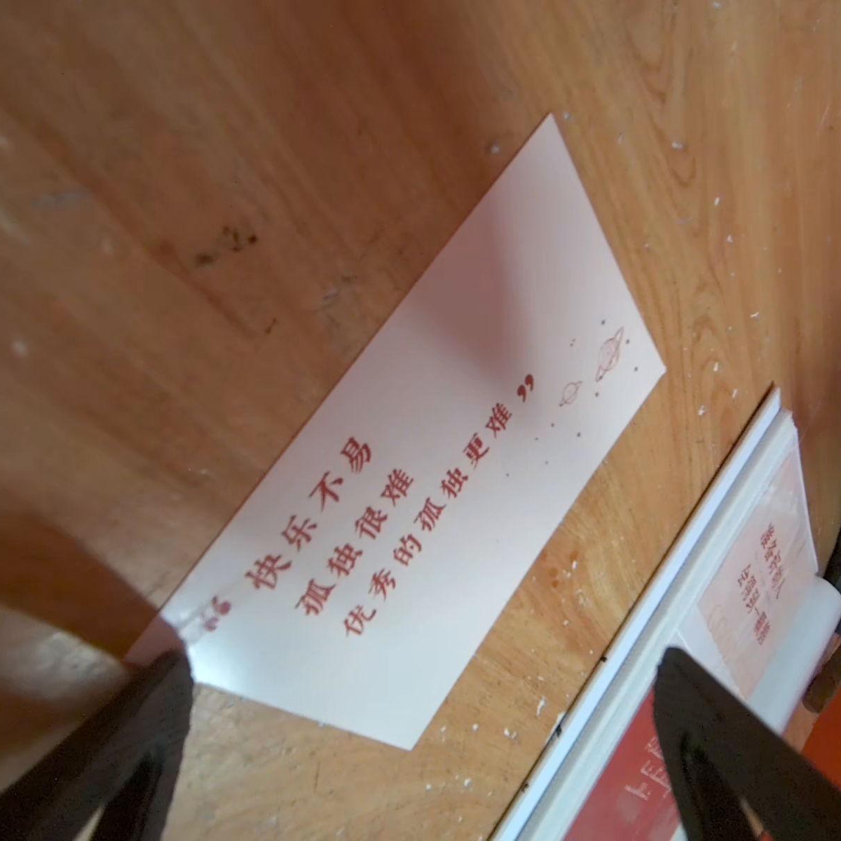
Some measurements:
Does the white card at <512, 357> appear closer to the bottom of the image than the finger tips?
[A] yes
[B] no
B
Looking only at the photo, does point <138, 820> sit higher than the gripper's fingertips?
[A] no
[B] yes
A
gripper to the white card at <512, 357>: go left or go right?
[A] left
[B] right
B
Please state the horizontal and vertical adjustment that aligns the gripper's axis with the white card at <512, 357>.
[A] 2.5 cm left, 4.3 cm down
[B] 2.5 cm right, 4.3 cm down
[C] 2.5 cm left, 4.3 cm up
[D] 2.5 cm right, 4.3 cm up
D
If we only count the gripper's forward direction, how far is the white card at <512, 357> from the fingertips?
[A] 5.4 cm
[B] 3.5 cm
A
